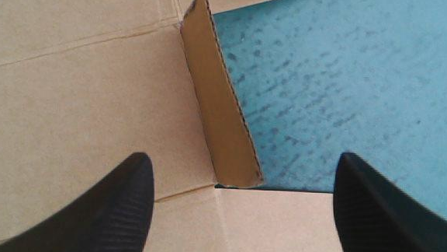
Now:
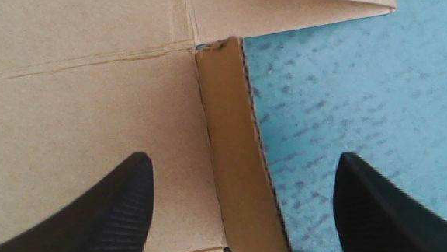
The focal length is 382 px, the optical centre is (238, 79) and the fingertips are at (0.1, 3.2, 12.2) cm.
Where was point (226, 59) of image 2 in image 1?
[199, 15]
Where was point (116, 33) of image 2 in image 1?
[113, 16]
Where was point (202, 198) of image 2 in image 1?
[194, 146]
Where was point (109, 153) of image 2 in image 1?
[115, 115]
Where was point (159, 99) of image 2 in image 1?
[153, 68]
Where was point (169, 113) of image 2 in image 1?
[162, 79]
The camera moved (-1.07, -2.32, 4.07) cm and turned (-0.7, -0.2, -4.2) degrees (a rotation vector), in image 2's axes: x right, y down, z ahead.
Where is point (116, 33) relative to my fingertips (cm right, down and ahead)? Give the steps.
In image 1: (113, 16)
Lens distortion: small
Corrected for the turn = (113, 16) rotated by (0.7, 0.2, 4.2) degrees = (119, 2)
Parallax in y = 2 - 33 = -31 px
Pixels from centre = 2 - 79 = -77 px
Depth = (focal length * move down - pixels from centre * move ahead) / parallax = (382 * (-2.32) - (-77) * 4.07) / (-31) = (-886.24 - (-313.39)) / (-31) = -572.85 / (-31) = 18.5 cm
Right of the camera = (x - centre x) * depth / focal length = (116 - 238) * 18.5 / 382 = -5.9 cm
Down from the camera = (y - centre y) * depth / focal length = (33 - 79) * 18.5 / 382 = -2.2 cm
Offset = (right, down, depth) - fingertips = (-5.9, -2.2, 18.5) - (0.1, 3.2, 12.2) = (-6.0, -5.4, 6.3) cm
Between the fingers? no
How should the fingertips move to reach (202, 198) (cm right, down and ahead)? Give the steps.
In image 1: (194, 146)
Lens distortion: small
Corrected for the turn = (194, 146) rotated by (0.7, 0.2, 4.2) degrees = (191, 138)
Parallax in y = 138 - 198 = -60 px
Pixels from centre = 138 - 79 = 59 px
Depth = (focal length * move down - pixels from centre * move ahead) / parallax = (382 * (-2.32) - 59 * 4.07) / (-60) = (-886.24 - 240.13) / (-60) = -1126.37 / (-60) = 18.8 cm
Right of the camera = (x - centre x) * depth / focal length = (202 - 238) * 18.8 / 382 = -1.8 cm
Down from the camera = (y - centre y) * depth / focal length = (198 - 79) * 18.8 / 382 = 5.9 cm
Offset = (right, down, depth) - fingertips = (-1.8, 5.9, 18.8) - (0.1, 3.2, 12.2) = (-1.9, 2.7, 6.6) cm
Between the fingers? no
